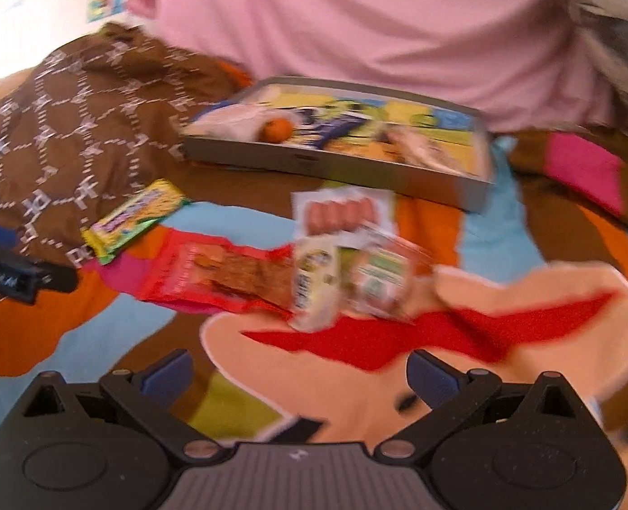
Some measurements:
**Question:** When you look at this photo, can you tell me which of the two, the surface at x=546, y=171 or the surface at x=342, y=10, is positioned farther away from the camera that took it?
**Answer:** surface at x=342, y=10

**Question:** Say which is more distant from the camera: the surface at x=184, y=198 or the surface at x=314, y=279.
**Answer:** surface at x=184, y=198

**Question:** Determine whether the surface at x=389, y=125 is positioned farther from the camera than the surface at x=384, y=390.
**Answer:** Yes.

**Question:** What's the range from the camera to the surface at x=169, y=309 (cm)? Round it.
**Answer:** 24

